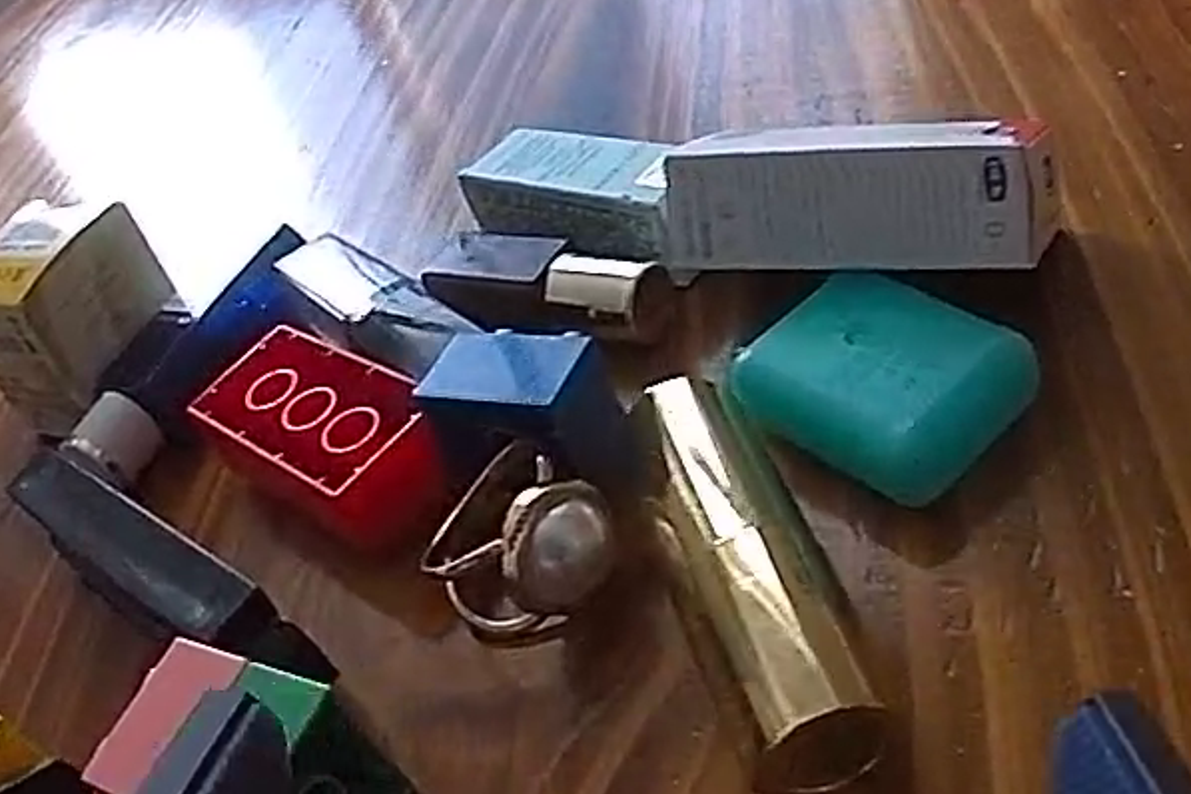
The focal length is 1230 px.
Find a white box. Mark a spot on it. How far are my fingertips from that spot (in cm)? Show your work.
Where the fingertips would meet: at (680, 725), depth ~ 12.9 cm
White box: at (894, 198), depth ~ 23.0 cm
Forward = object depth - fingertip depth = 23.0 - 12.9 = 10.1 cm
Right of the fingertips ~ 4.2 cm
Down from the fingertips ~ -7.3 cm
Straight-line distance = sqrt(forward**2 + right**2 + down**2) = sqrt(10.1**2 + 4.2**2 + (-7.3)**2) = 13.2 cm
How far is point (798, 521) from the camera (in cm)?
20.0
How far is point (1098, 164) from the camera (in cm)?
27.5
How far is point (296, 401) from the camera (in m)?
0.256
